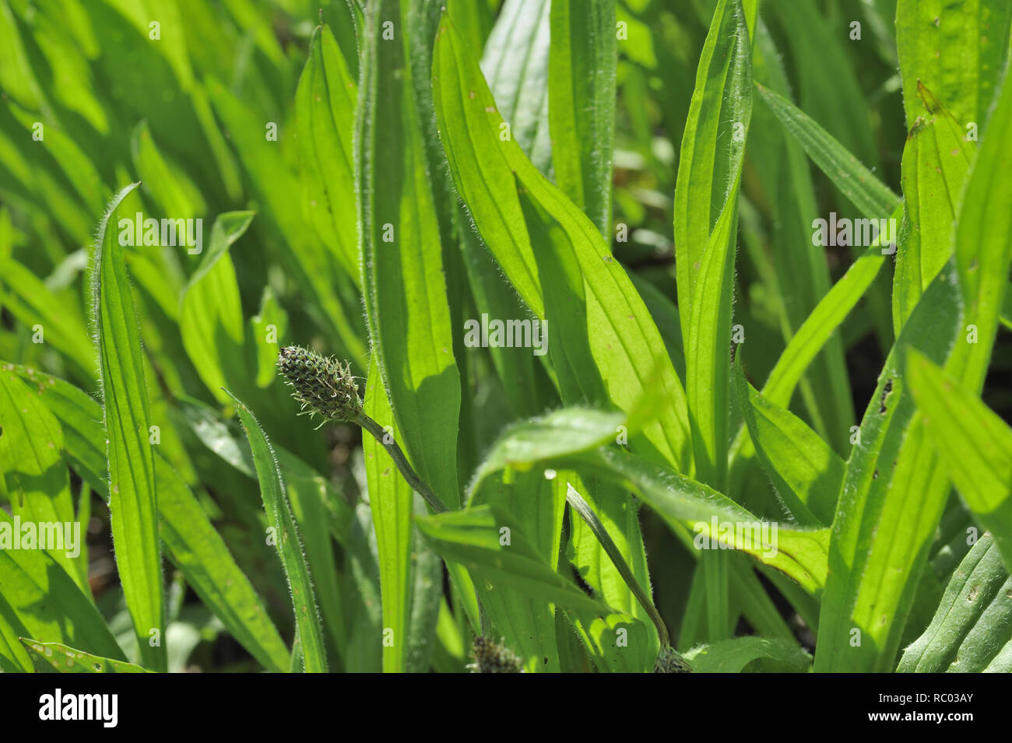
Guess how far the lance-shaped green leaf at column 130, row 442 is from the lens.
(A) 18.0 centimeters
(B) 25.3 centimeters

(B) 25.3 centimeters

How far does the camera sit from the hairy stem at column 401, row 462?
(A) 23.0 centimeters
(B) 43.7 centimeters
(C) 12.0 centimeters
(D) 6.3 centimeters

(A) 23.0 centimeters

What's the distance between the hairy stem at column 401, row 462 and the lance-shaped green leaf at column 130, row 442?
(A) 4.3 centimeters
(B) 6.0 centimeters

(B) 6.0 centimeters

